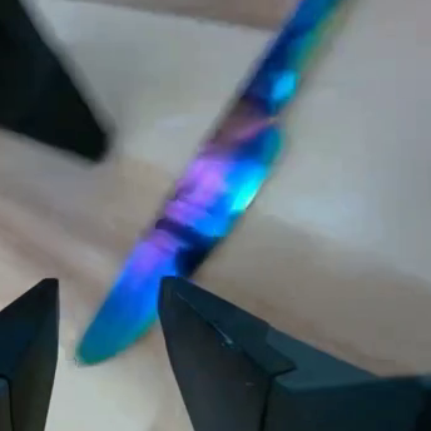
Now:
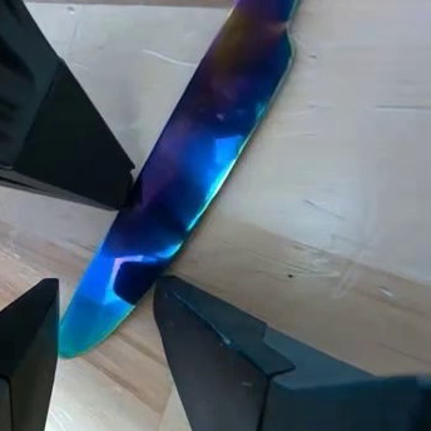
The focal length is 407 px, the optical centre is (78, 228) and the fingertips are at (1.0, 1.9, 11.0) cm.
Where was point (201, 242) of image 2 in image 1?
[239, 243]
